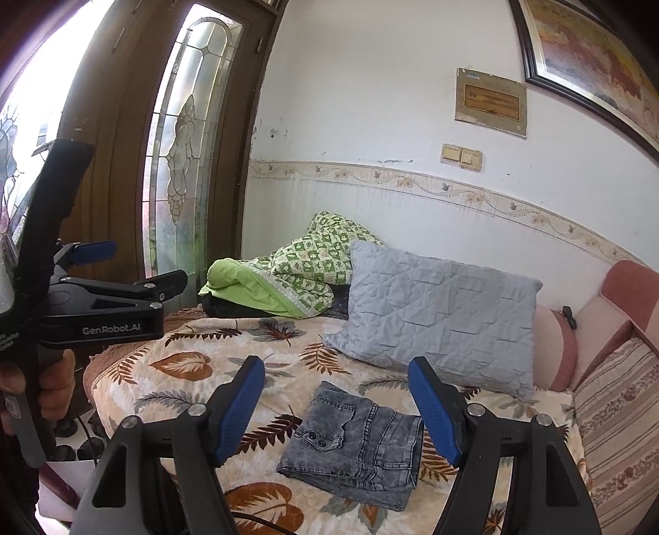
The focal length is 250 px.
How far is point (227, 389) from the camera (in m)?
0.09
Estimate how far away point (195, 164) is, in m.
0.93
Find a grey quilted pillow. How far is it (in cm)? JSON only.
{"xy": [465, 316], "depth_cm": 65.9}
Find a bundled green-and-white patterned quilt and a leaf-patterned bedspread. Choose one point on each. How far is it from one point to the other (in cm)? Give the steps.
Bundled green-and-white patterned quilt: at (284, 283), depth: about 80.9 cm
Leaf-patterned bedspread: at (177, 370), depth: about 50.8 cm
Difference across the image: about 31.0 cm
Depth difference = 80.9 - 50.8 = 30.1 cm
Straight-line distance = sqrt(difference across the image^2 + depth difference^2) = sqrt(31.0^2 + 30.1^2) = 43.2 cm
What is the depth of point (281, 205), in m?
1.28
